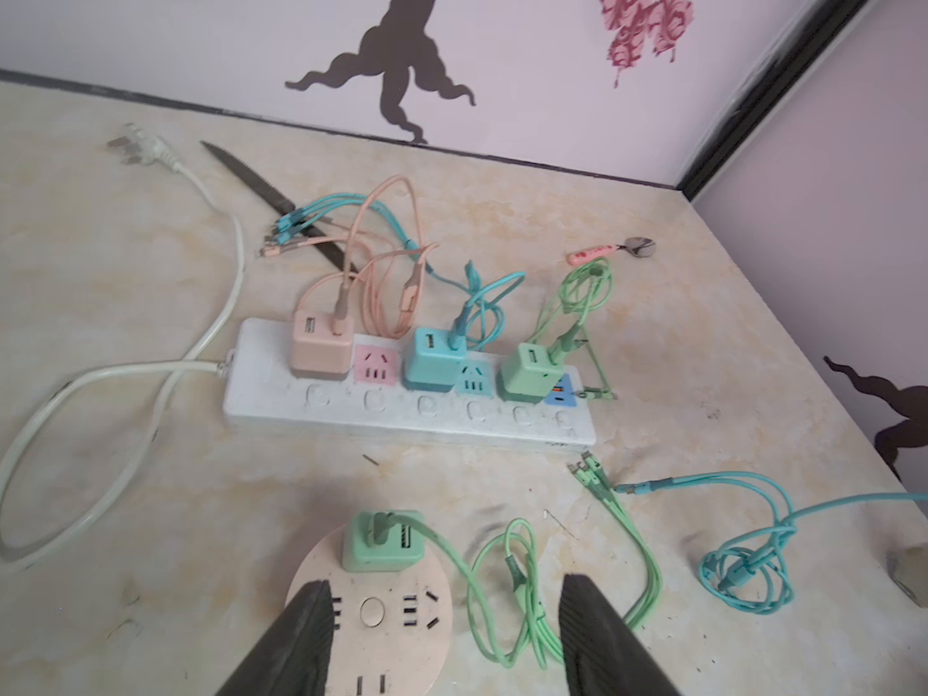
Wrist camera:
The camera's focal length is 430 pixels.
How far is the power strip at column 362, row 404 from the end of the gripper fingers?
I estimate 23.0 centimetres.
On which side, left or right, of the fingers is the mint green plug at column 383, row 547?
The answer is left.
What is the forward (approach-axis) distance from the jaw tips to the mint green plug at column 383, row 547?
It's 9.8 centimetres.
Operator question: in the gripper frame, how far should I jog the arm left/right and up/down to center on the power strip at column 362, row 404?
The alignment correction needed for the power strip at column 362, row 404 in the gripper frame is 5.8 centimetres to the left and 8.0 centimetres down.
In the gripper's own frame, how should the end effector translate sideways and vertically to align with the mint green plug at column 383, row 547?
Shift 3.1 centimetres to the left and 9.5 centimetres down.
